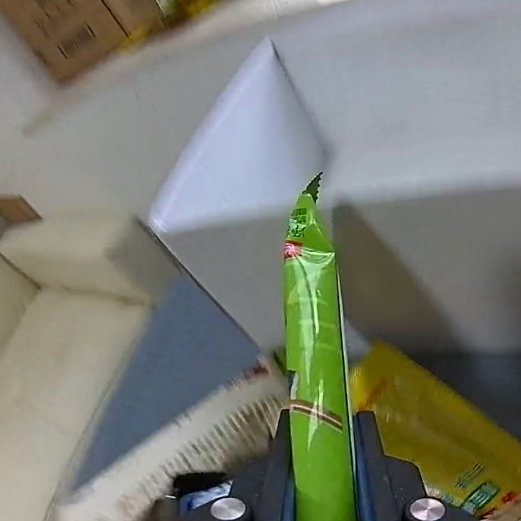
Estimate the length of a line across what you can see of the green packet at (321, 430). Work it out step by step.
Physical size: about 1.3 cm
Edges: (291, 432), (350, 429)
Size in pixels = sqrt((350 - 291)^2 + (432 - 429)^2) = 59 px
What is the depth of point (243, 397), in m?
0.21
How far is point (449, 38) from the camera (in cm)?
25.8
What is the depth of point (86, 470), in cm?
27.5
